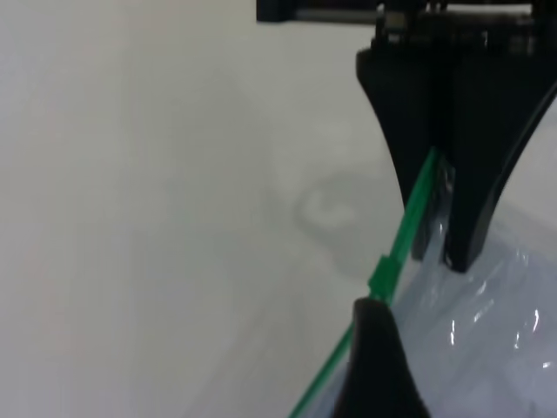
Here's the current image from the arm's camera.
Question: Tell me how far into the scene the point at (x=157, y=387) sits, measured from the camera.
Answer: about 352 millimeters

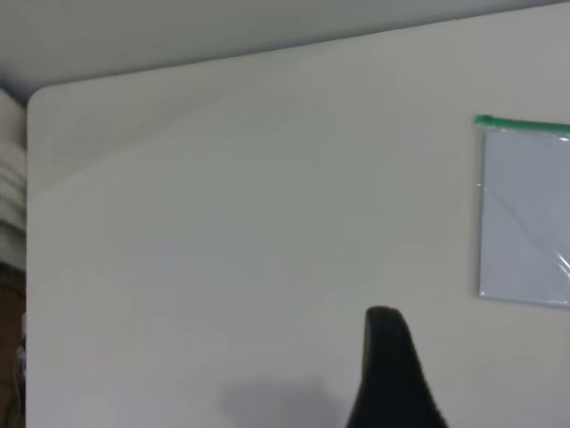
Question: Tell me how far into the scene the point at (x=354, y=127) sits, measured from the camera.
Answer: about 711 millimeters

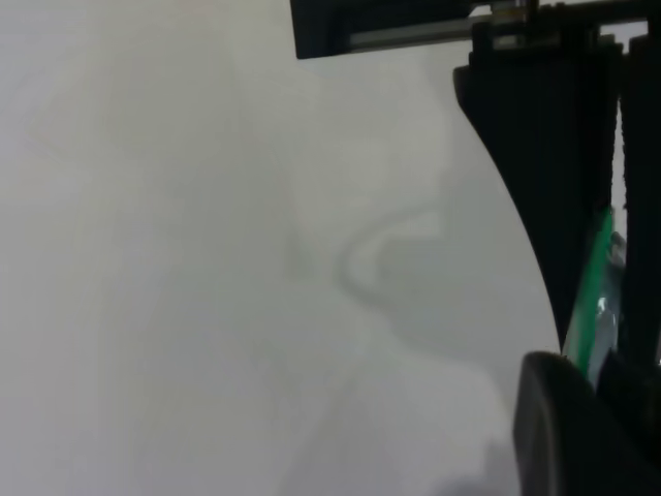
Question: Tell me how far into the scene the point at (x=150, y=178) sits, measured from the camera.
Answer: about 412 millimeters

